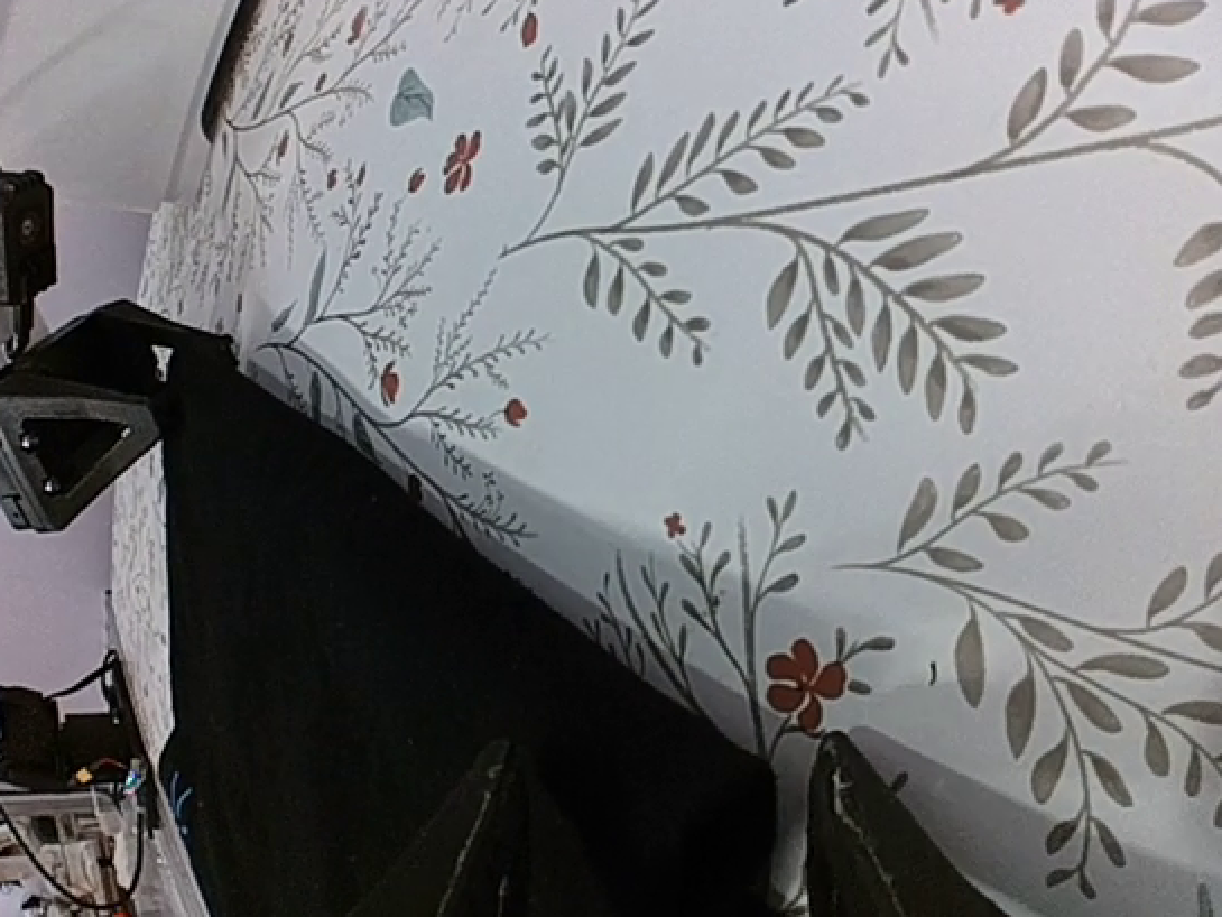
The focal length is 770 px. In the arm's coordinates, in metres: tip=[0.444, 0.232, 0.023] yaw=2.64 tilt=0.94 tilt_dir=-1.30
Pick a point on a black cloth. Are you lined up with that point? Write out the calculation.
Black cloth: pixel (350, 651)
Going straight down, the gripper lands at: (712, 753)
Gap right in the image ≈ -0.111 m
Gap up in the image ≈ 0.001 m
Image right, in the arm's axes = (cos(yaw), sin(yaw)) = (cos(2.64), sin(2.64)) = (-0.877, 0.481)
Image up, in the arm's axes = (-sin(yaw), cos(yaw)) = (-0.481, -0.877)
Move = gap right × image right + gap up × image up = -0.111 × (-0.877, 0.481) + 0.001 × (-0.481, -0.877) = (0.097, -0.054) m
Goal = tip + move = (0.444, 0.232) + (0.097, -0.054) = (0.541, 0.178) m
Distance to move = √(0.097² + (-0.054)²) = 0.111 m
Lined up (within 0.02 m)? 0.111 ≥ 0.02, so no
